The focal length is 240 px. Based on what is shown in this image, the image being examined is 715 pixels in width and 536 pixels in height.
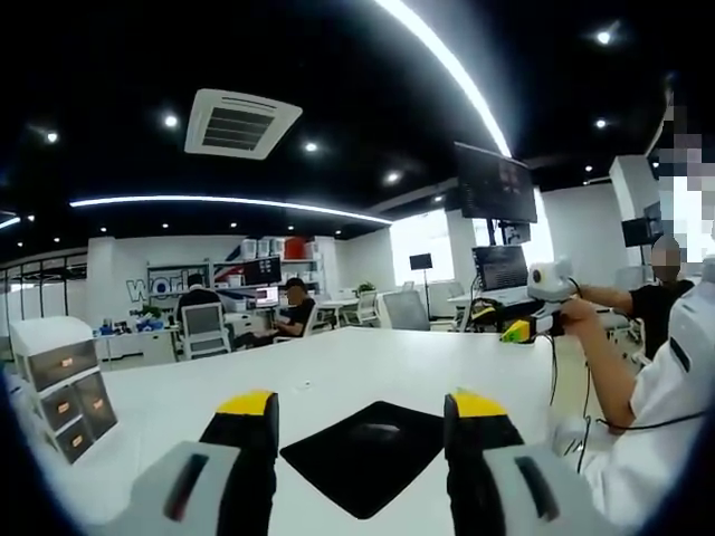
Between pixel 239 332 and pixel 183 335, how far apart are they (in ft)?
2.395

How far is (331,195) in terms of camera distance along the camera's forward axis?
14.042 ft

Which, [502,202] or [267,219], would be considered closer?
[502,202]

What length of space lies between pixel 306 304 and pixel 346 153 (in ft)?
6.927

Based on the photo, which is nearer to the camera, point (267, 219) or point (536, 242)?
point (536, 242)

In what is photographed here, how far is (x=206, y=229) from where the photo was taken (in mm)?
4234

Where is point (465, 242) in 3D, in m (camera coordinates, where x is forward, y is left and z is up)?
(4.714, -2.250, 0.866)

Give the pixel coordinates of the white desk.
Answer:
(335, 367)

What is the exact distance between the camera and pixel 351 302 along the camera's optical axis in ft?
12.894

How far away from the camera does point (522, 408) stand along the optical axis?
322mm

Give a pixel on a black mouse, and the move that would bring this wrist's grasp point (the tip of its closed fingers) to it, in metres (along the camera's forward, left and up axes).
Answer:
(377,430), offset (0.200, -0.027, -0.187)

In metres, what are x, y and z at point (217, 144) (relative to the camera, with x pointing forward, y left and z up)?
(1.607, 1.349, 1.292)

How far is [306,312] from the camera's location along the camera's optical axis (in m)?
2.245

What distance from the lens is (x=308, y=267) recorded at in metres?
5.978

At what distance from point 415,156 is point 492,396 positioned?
135.85 inches

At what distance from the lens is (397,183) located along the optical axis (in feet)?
13.136

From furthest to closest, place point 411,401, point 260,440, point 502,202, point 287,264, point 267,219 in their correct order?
point 287,264 → point 267,219 → point 502,202 → point 411,401 → point 260,440

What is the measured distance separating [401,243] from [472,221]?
6.310ft

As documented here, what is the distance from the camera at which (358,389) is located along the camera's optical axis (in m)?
0.556
